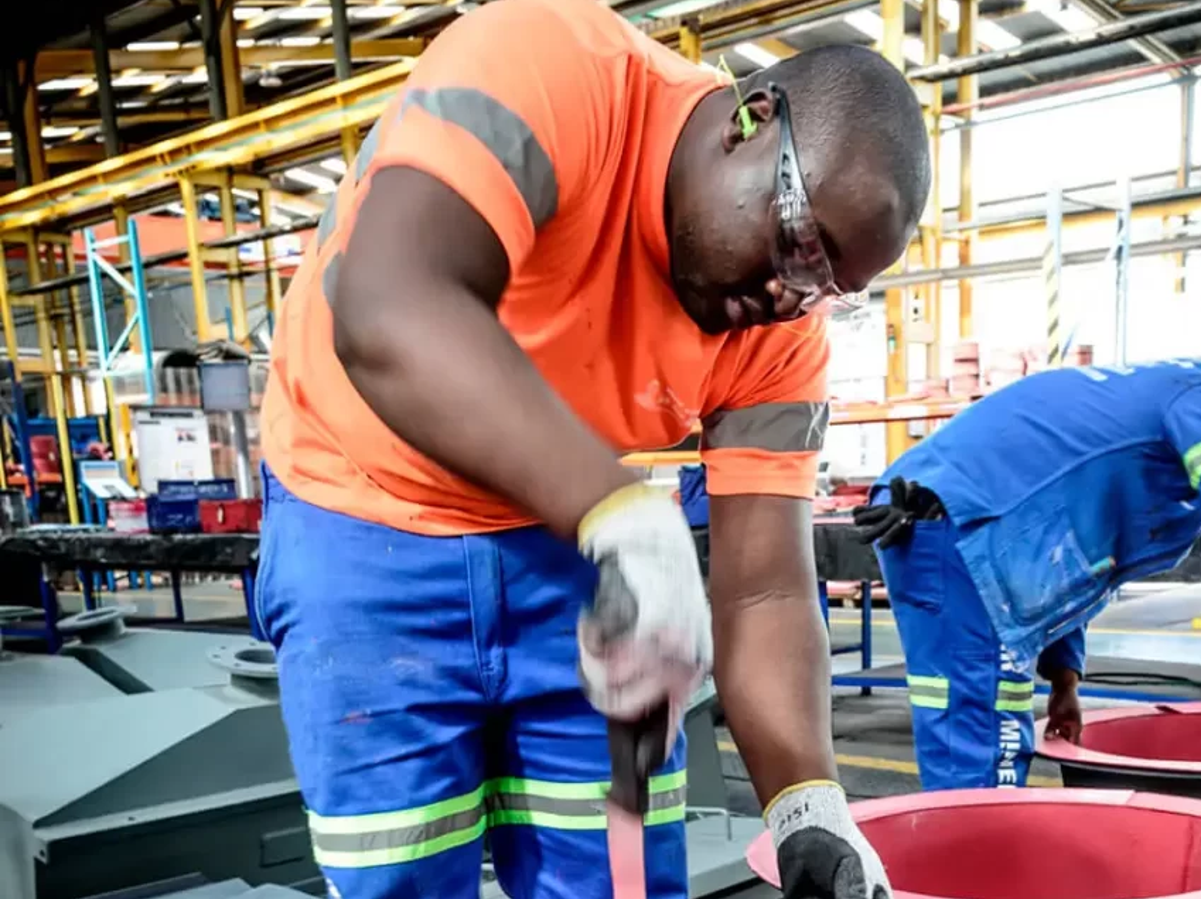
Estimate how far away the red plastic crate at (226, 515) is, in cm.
584.8
